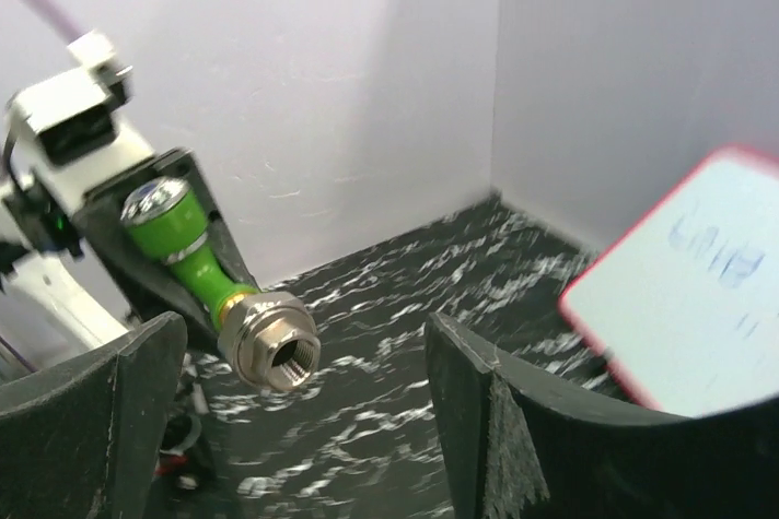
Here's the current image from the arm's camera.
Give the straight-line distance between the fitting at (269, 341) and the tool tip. 3.8 cm
